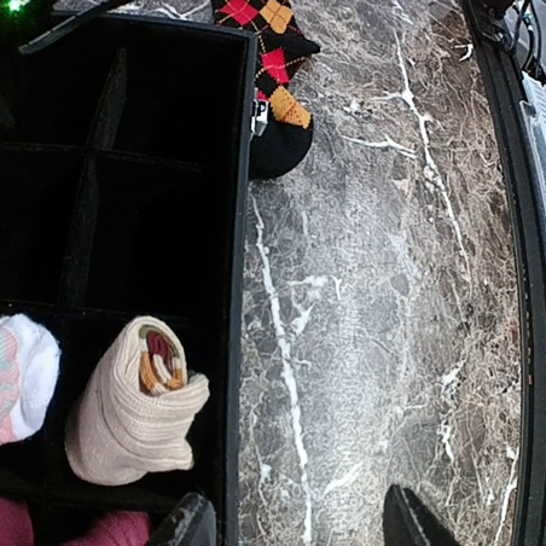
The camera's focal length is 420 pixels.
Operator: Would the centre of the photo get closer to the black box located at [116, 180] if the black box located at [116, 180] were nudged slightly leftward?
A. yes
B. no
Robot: B
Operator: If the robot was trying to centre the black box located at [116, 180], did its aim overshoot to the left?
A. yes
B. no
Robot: B
